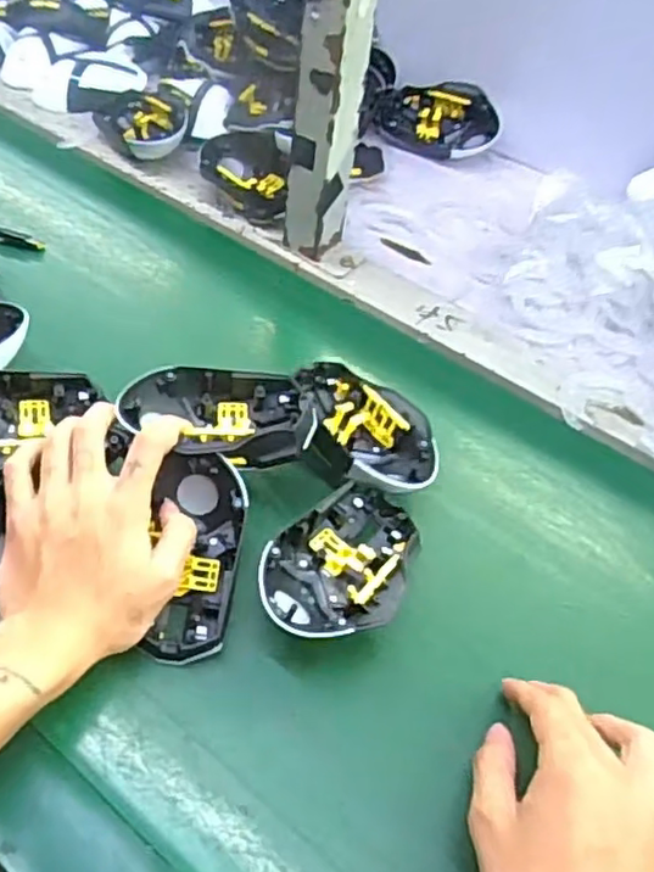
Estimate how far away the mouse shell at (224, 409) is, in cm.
49.6
